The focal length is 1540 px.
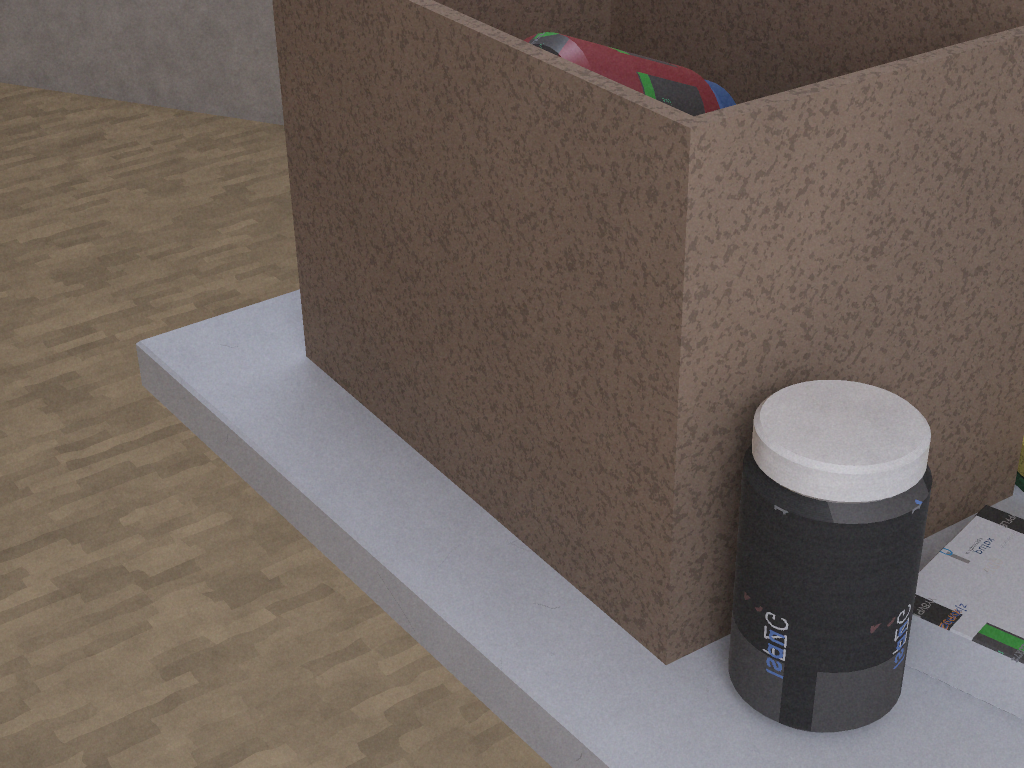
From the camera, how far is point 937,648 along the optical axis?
0.58 meters

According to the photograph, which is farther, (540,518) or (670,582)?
(540,518)

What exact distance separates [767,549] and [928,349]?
13.1 centimetres

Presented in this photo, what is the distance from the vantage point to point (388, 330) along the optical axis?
0.72 meters

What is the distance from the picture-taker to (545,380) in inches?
23.94

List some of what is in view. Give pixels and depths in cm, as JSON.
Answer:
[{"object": "jar", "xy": [828, 554], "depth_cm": 51.5}]

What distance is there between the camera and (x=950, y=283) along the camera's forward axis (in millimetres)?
597

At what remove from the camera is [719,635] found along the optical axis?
608 mm

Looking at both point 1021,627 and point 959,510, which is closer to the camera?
point 1021,627

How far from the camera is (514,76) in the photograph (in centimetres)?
56.1

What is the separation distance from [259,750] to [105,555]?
18.99 inches

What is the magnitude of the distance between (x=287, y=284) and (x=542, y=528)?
233.8 centimetres

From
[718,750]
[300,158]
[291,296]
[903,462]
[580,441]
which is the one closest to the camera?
[903,462]

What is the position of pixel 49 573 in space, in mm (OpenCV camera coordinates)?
(-650, 266, 2161)

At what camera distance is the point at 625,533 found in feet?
1.94

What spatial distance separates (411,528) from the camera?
67.6 cm

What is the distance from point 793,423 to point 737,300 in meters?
0.05

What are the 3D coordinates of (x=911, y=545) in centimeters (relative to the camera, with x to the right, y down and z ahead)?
(13.6, 5.5, 52.4)
